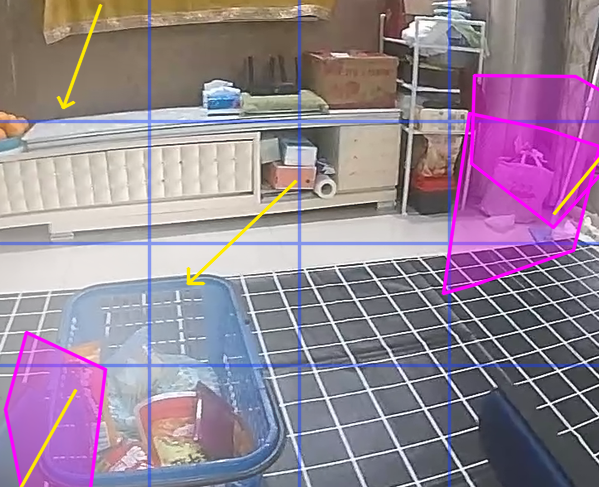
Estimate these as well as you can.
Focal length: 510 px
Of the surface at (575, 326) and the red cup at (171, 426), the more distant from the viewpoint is the surface at (575, 326).
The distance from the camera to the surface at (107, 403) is 17 inches.
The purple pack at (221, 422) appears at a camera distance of 18 inches.
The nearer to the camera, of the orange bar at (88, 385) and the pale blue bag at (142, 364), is the orange bar.
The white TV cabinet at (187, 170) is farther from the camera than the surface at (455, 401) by 51 inches.
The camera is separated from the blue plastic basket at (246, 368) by 17 inches.
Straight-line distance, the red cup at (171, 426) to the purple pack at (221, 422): 2 inches.
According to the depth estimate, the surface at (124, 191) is 71 inches from the camera.
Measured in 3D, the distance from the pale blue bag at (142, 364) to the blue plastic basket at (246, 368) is 5 inches.
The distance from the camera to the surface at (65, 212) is 70 inches.
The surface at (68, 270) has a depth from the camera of 65 inches.
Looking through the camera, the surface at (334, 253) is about 72 inches away.
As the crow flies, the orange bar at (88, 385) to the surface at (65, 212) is 61 inches.
